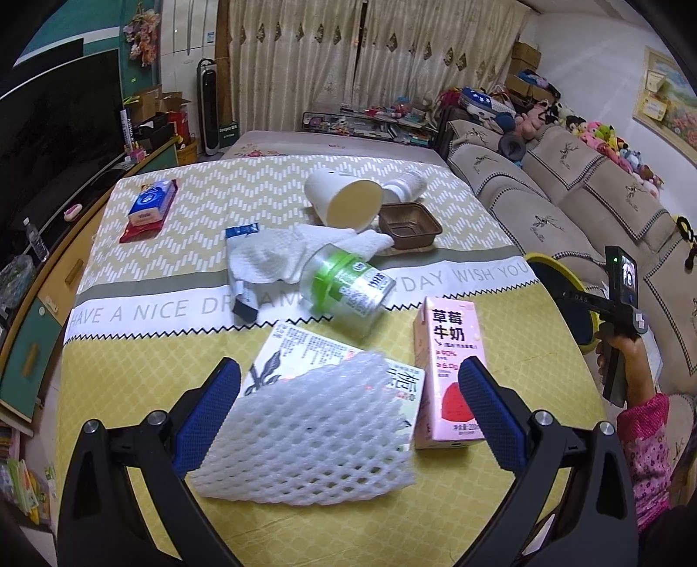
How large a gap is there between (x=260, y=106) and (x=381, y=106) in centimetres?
123.4

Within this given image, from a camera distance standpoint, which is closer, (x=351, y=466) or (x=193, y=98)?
(x=351, y=466)

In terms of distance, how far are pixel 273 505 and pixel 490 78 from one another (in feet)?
10.72

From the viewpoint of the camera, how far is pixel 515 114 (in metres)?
1.67

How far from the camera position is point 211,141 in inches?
74.73

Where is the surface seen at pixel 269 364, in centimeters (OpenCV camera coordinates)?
(-5.2, 5.2, 17.1)

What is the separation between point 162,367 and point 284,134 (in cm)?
240.6

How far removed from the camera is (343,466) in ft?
0.41

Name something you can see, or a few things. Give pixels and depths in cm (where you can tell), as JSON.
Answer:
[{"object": "white foam net", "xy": [305, 440]}, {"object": "pink milk carton", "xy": [449, 370], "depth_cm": 17.4}, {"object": "brown tray", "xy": [409, 224], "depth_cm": 32.7}, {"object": "green lid", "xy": [331, 274], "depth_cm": 21.1}, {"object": "tissue pack", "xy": [150, 209], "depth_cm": 27.2}, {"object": "flat white carton", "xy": [300, 353], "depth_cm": 17.9}]

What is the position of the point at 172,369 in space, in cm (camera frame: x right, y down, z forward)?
(-14.4, 6.7, 18.1)

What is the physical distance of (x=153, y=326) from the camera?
0.20 meters

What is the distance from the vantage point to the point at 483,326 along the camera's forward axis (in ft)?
0.82

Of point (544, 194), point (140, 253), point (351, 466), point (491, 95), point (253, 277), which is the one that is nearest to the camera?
point (351, 466)

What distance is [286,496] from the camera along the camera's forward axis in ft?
0.40

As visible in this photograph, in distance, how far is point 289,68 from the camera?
1892 mm

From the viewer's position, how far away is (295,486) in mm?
123

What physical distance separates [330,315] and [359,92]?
2.82 m
